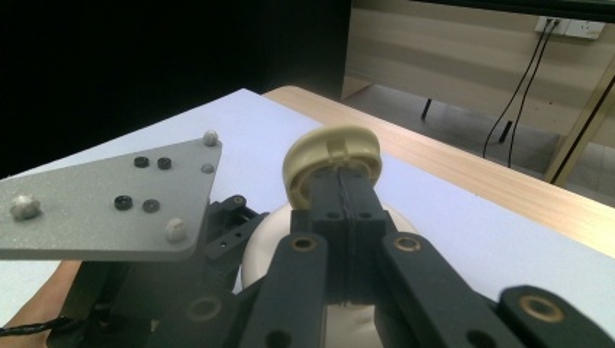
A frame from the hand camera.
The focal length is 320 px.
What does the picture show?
A dark gripper holds a round cream-coloured piece above a pale rounded object on a white table, with a grey marker plate to the left.
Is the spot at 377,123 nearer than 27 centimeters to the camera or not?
No
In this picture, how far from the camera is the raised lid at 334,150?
10.6 centimeters
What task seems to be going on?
Lifting or placing a lid
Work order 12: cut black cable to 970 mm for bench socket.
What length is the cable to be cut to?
970 mm
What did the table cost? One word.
Unknown
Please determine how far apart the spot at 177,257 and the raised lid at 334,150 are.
5.8 centimeters
